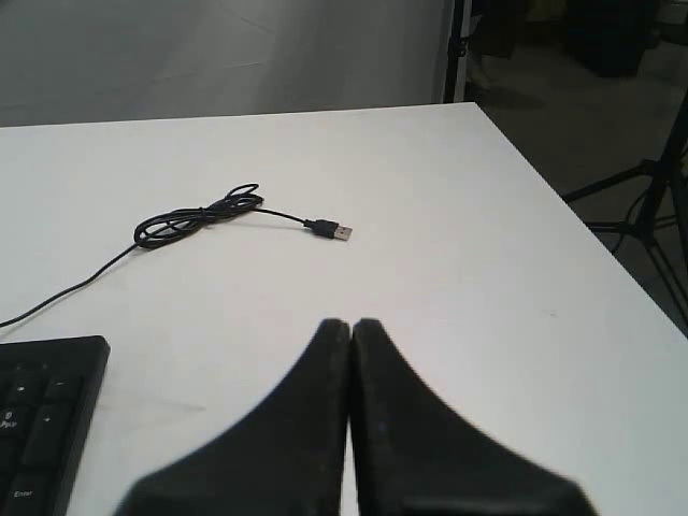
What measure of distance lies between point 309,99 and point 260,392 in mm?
865

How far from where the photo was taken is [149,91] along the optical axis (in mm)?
1031

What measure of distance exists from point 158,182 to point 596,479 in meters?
0.42

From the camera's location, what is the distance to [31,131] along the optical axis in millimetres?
591

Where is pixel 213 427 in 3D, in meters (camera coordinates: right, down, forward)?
(-0.073, 0.107, 0.299)

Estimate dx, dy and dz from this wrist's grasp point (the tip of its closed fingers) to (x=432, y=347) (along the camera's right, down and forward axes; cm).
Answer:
(5.7, 3.9, 22.5)

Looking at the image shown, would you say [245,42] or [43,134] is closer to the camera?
[43,134]

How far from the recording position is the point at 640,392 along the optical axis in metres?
0.32

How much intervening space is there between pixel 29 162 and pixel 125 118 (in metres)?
0.55

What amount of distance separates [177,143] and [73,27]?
1.786 ft

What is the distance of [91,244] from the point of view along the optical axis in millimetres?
430

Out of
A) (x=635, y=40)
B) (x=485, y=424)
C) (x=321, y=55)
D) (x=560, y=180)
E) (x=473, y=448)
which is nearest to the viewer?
(x=473, y=448)

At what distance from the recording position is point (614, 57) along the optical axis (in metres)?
2.71

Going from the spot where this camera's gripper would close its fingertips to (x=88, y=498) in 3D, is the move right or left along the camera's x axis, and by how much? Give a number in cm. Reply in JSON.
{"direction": "left", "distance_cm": 12.8}

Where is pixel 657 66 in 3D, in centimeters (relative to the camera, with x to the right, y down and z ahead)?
(165.9, -89.9, 282.7)

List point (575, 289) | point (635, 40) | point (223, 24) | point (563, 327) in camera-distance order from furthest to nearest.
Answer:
point (635, 40) → point (223, 24) → point (575, 289) → point (563, 327)

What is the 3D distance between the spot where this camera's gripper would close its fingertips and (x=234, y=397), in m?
0.21

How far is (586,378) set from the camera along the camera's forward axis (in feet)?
1.07

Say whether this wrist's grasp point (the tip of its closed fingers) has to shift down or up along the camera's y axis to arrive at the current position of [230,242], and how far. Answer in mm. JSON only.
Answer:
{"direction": "up", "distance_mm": 29}

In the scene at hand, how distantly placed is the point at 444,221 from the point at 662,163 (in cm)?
95.5

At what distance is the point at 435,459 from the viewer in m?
0.06

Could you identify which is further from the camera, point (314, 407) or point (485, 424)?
point (485, 424)

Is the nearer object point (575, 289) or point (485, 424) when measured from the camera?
point (485, 424)

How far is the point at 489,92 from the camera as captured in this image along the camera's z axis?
8.147 feet

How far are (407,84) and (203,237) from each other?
0.80m

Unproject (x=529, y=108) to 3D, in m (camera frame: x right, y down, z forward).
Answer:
(0.823, -0.567, 2.359)

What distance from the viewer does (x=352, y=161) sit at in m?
0.55
